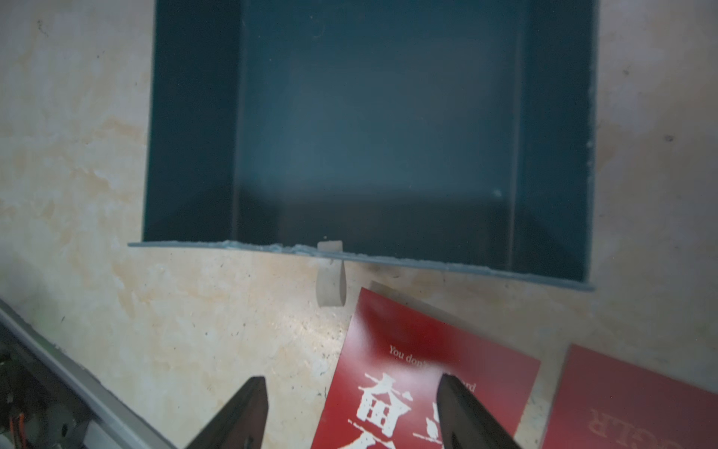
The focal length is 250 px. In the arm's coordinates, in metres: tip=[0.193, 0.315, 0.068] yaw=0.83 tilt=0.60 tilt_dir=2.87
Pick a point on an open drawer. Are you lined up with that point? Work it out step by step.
Open drawer: pixel (369, 117)
Going straight down, the gripper lands at: (382, 335)
Gap right in the image ~ -0.007 m
Gap up in the image ~ 0.120 m
Image right, in the arm's axes = (cos(yaw), sin(yaw)) = (cos(0.83), sin(0.83)) = (0.675, 0.738)
Image up, in the arm's axes = (-sin(yaw), cos(yaw)) = (-0.738, 0.675)
Move = gap right * image right + gap up * image up = -0.007 * (0.675, 0.738) + 0.120 * (-0.738, 0.675) = (-0.093, 0.076) m
New position = tip + move = (0.193, 0.315) + (-0.093, 0.076) = (0.100, 0.391) m
Length of the move = sqrt((-0.093)**2 + 0.076**2) = 0.120 m
Lined up (within 0.02 m)? 0.120 >= 0.02, so no
